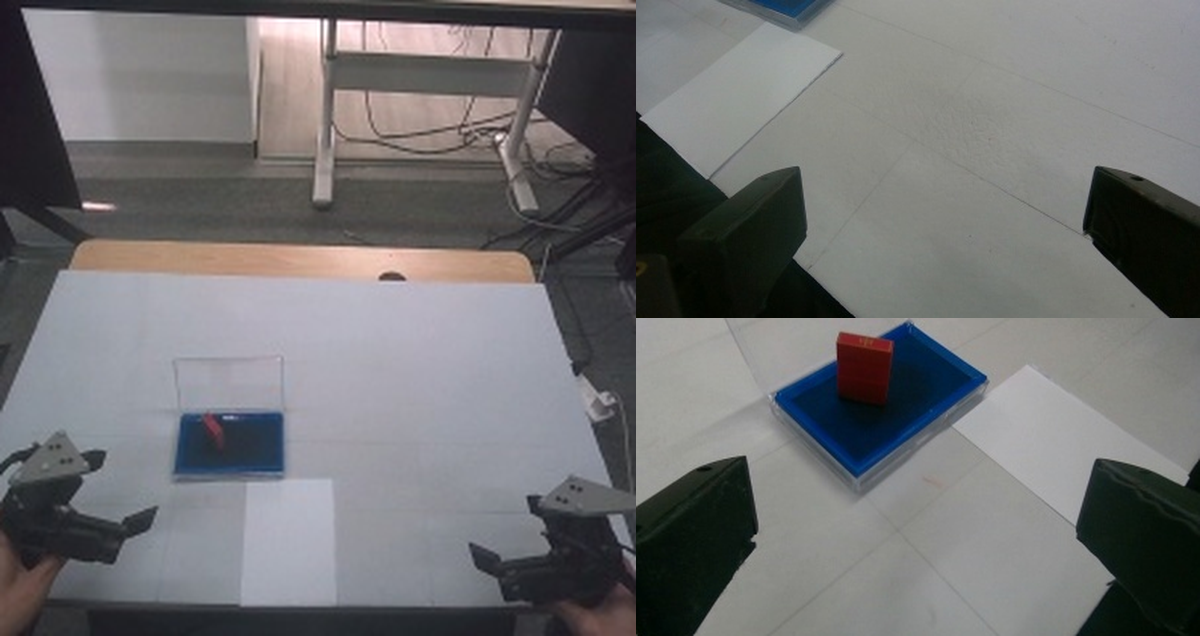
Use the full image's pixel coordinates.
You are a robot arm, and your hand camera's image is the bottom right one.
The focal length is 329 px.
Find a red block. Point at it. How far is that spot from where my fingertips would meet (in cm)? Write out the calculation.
Where the fingertips would meet: pixel (909, 484), depth: about 10.8 cm
Red block: pixel (863, 367), depth: about 19.9 cm
Ahead = object depth - fingertip depth = 19.9 - 10.8 = 9.1 cm
Right of the fingertips: about -2.4 cm
Down from the fingertips: about -7.5 cm
Distance = sqrt(ahead^2 + right^2 + down^2) = sqrt(9.1^2 + (-2.4)^2 + (-7.5)^2) = 12.0 cm
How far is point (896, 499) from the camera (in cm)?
20.5
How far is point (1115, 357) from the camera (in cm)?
30.5
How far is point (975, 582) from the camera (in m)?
0.184
